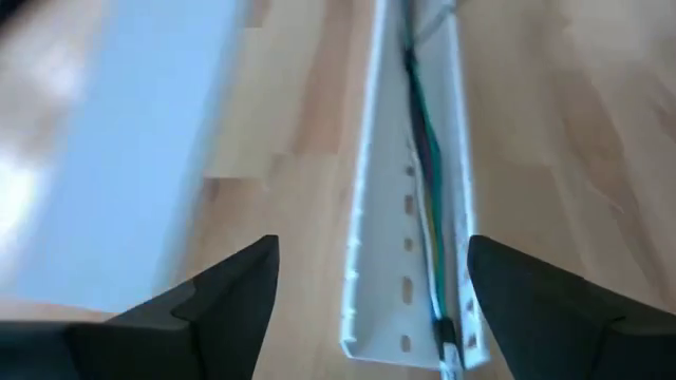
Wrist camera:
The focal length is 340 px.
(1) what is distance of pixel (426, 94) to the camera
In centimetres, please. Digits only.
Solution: 25.3
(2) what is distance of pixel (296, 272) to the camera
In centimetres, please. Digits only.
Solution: 18.6
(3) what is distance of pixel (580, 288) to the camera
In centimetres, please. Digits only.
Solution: 6.9
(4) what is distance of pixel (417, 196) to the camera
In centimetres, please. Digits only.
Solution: 20.8
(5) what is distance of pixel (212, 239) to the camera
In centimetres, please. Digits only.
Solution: 20.2
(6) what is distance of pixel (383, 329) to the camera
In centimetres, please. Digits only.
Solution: 16.4
